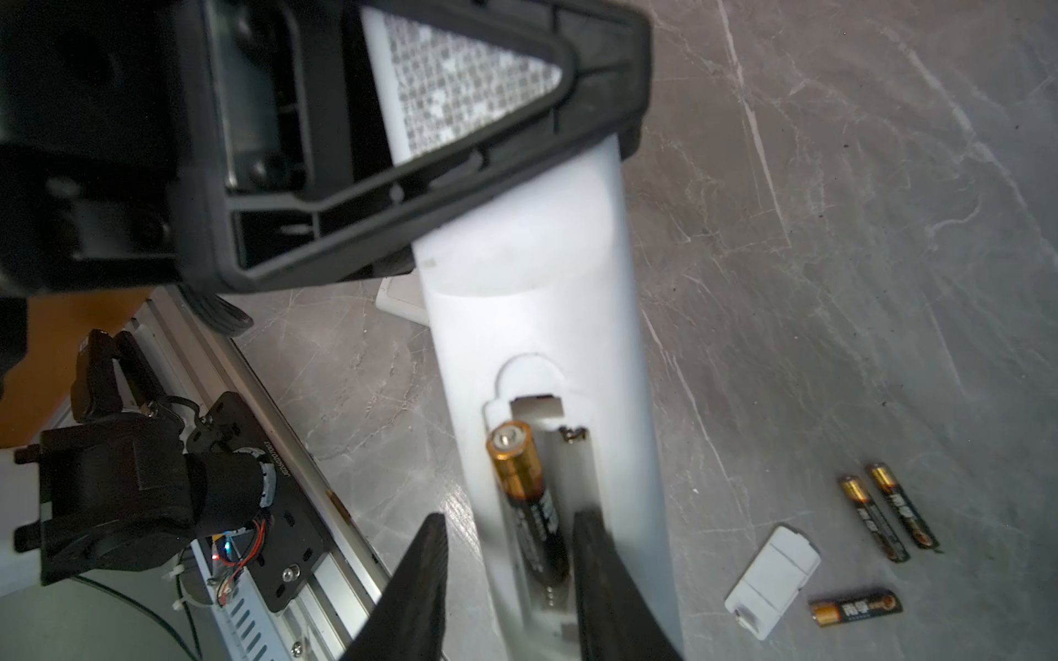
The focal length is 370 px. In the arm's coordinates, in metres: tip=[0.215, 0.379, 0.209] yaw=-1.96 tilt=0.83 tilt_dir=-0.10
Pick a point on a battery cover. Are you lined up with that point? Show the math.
Battery cover: at (773, 581)
Where the gripper would land, going straight down: (512, 532)
Error right in the image ≈ 0.106 m
Error up in the image ≈ -0.053 m
Image right, in the arm's axes = (cos(yaw), sin(yaw)) = (cos(-1.96), sin(-1.96)) = (-0.379, -0.925)
Image up, in the arm's axes = (-sin(yaw), cos(yaw)) = (0.925, -0.379)
Move = error right × image right + error up × image up = 0.106 × (-0.379, -0.925) + (-0.053) × (0.925, -0.379) = (-0.089, -0.078) m
Target = tip + move = (0.215, 0.379) + (-0.089, -0.078) = (0.126, 0.301) m
Length of the move = √((-0.089)² + (-0.078)²) = 0.118 m
Lined up (within 0.02 m)? 0.118 ≥ 0.02, so no
